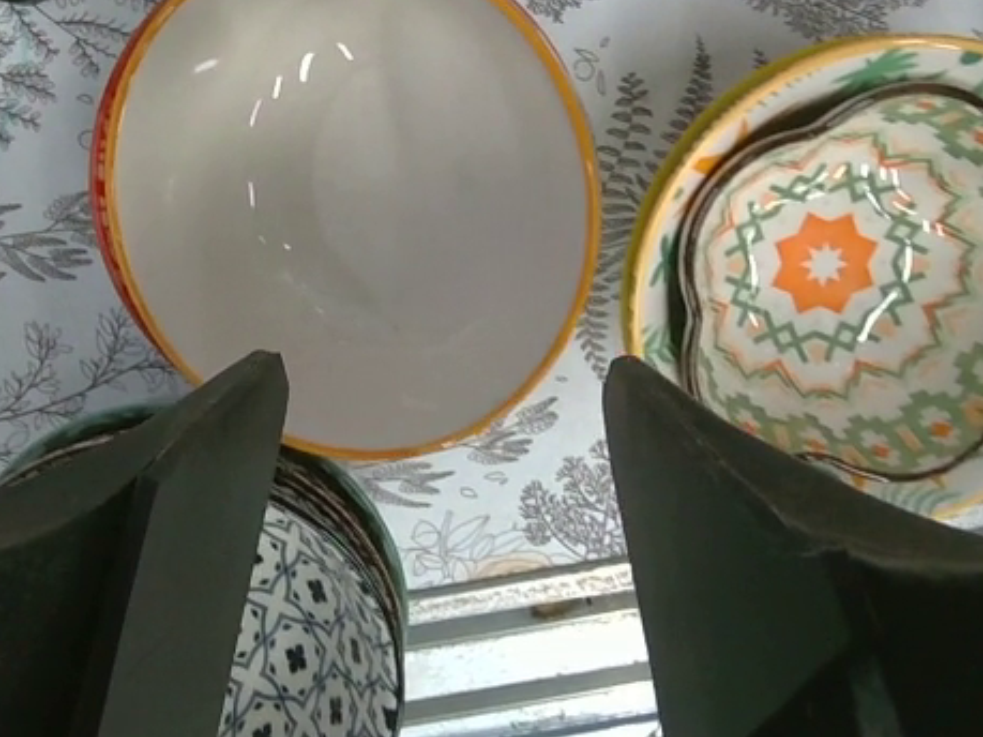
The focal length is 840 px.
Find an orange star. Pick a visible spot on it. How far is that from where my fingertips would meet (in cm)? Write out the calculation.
Where the fingertips would meet: pixel (439, 363), depth ~ 14.9 cm
Orange star: pixel (825, 258), depth ~ 22.6 cm
Forward = object depth - fingertip depth = 22.6 - 14.9 = 7.7 cm
Right of the fingertips ~ 10.3 cm
Down from the fingertips ~ -1.9 cm
Total distance = sqrt(forward**2 + right**2 + down**2) = sqrt(7.7**2 + 10.3**2 + (-1.9)**2) = 13.0 cm
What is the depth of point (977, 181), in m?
0.203
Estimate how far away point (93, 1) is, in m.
0.234
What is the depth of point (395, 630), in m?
0.188
